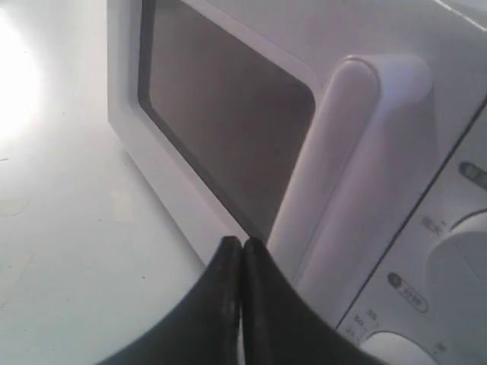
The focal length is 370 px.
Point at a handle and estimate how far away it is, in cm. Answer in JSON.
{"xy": [342, 152], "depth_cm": 13.1}
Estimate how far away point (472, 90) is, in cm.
11.8
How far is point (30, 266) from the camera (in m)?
0.292
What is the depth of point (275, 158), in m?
0.223
